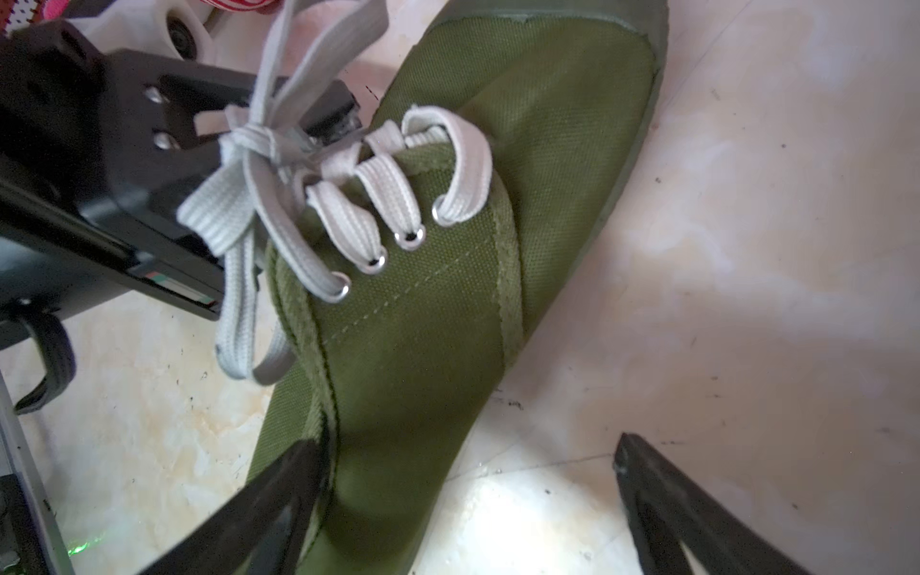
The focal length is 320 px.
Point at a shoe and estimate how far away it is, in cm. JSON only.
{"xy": [528, 78], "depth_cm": 10.0}
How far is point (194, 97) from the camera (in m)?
0.127
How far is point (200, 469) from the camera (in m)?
0.203
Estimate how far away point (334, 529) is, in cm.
9.5
